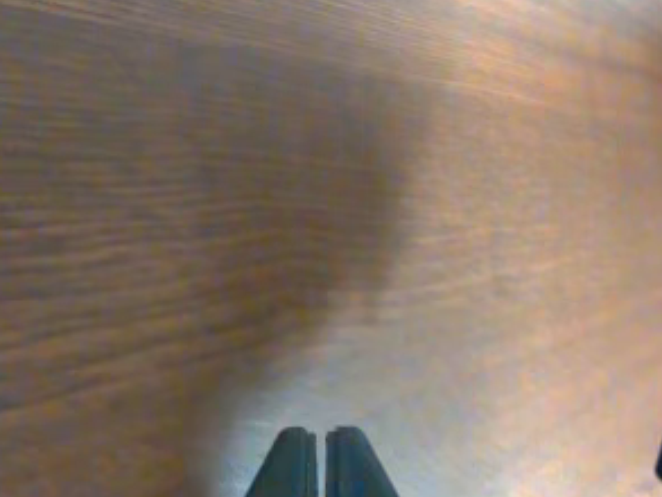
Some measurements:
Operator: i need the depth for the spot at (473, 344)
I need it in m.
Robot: 0.351 m
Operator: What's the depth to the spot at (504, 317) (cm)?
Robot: 37.7 cm
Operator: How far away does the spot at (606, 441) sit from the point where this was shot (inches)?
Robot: 18.6 in
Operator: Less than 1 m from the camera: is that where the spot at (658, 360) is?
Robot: yep
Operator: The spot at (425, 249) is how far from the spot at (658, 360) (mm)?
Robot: 331 mm
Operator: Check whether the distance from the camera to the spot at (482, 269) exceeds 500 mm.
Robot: nope
